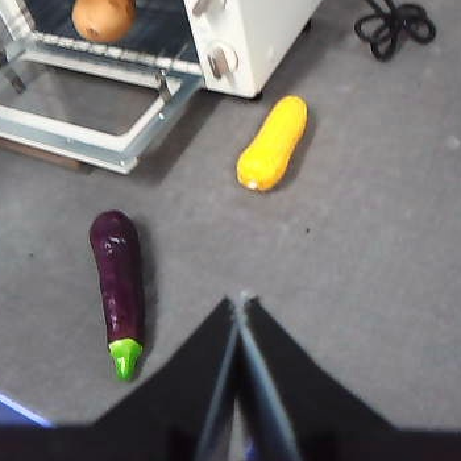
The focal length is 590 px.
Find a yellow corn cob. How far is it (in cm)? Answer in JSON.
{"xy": [261, 166], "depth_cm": 58.5}
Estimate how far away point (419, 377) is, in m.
0.466
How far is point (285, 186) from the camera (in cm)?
61.2
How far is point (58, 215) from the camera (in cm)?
63.0
